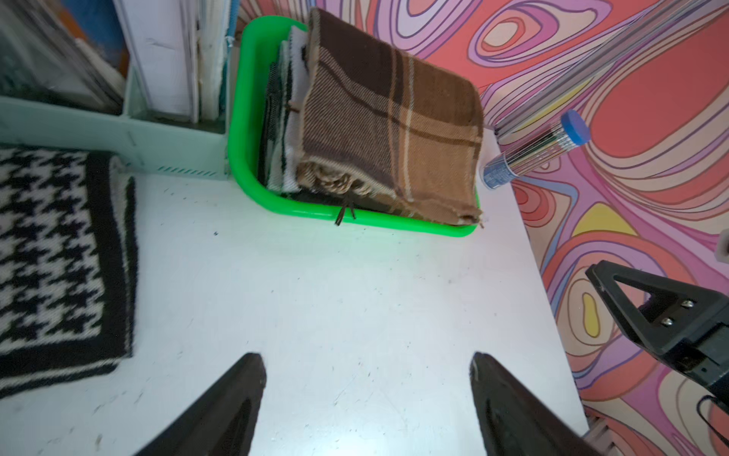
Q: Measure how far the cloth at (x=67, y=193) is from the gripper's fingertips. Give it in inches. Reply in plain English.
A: The cloth at (x=67, y=193) lies roughly 11.7in from the fingertips.
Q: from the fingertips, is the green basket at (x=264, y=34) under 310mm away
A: Nope
